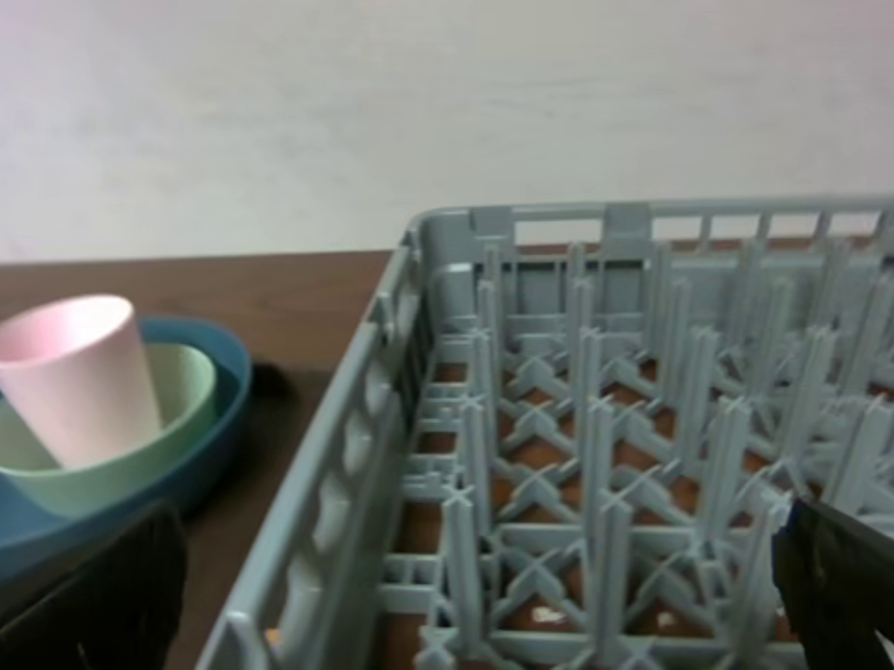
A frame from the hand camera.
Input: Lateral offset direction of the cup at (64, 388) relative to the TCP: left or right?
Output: left
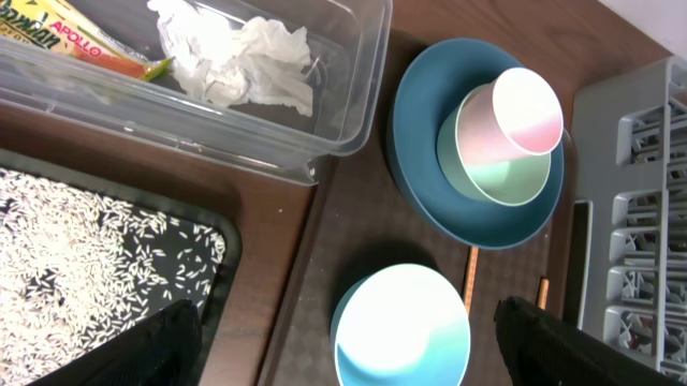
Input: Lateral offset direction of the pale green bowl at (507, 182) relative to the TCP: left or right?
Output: right
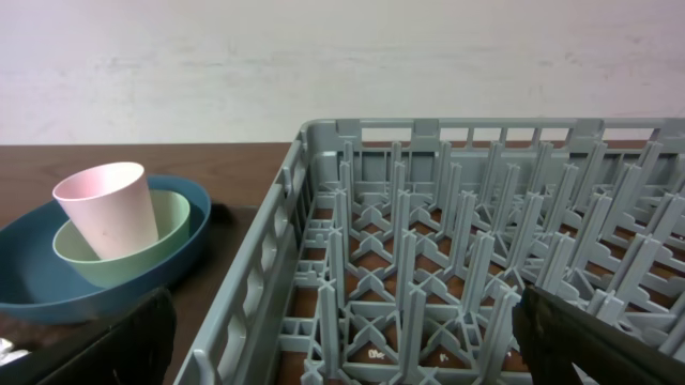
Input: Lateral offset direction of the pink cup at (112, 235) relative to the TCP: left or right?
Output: left
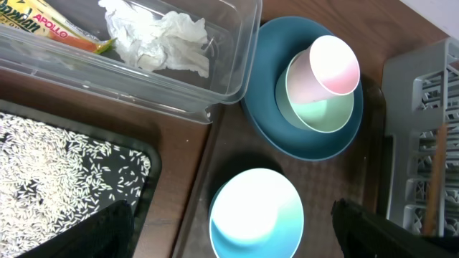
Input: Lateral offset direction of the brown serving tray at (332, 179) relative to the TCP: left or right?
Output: right
